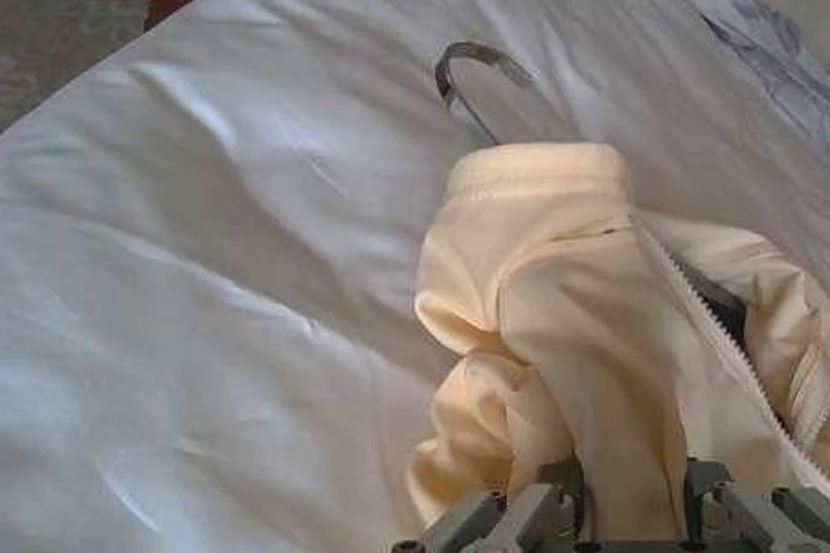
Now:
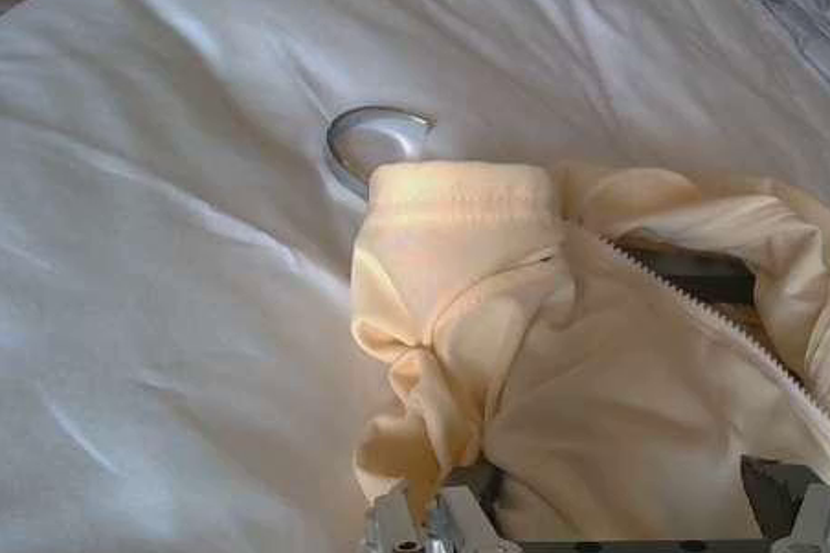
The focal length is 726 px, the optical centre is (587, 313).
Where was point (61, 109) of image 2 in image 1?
[99, 199]
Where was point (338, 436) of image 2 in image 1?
[354, 493]
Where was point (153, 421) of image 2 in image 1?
[193, 486]
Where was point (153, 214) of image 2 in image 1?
[184, 294]
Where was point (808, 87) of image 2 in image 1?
[780, 132]
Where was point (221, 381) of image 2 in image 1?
[249, 447]
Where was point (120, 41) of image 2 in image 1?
[146, 130]
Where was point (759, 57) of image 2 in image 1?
[731, 107]
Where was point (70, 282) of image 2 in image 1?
[116, 361]
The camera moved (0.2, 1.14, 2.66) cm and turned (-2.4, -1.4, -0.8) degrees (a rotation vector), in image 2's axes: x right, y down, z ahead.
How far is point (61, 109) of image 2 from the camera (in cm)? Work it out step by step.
Same point in image 1: (99, 199)
Lens distortion: small
Corrected for the turn = (99, 199) rotated by (2.4, 1.4, 0.8) degrees = (123, 163)
Shift in x = 123 - 61 = 62 px
Pixels from centre = 123 - 587 = -464 px
Depth = (focal length * move right - pixels from centre * move ahead) / shift = (726 * 0.2 - (-464) * 2.66) / 62 = (145.2 - (-1234.24)) / 62 = 1379.44 / 62 = 22.2 cm
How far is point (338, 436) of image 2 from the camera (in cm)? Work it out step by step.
Same point in image 1: (354, 493)
Lens distortion: small
Corrected for the turn = (354, 493) rotated by (2.4, 1.4, 0.8) degrees = (373, 457)
Shift in x = 373 - 338 = 35 px
Pixels from centre = 373 - 587 = -214 px
Depth = (focal length * move right - pixels from centre * move ahead) / shift = (726 * 0.2 - (-214) * 2.66) / 35 = (145.2 - (-569.24)) / 35 = 714.44 / 35 = 20.4 cm
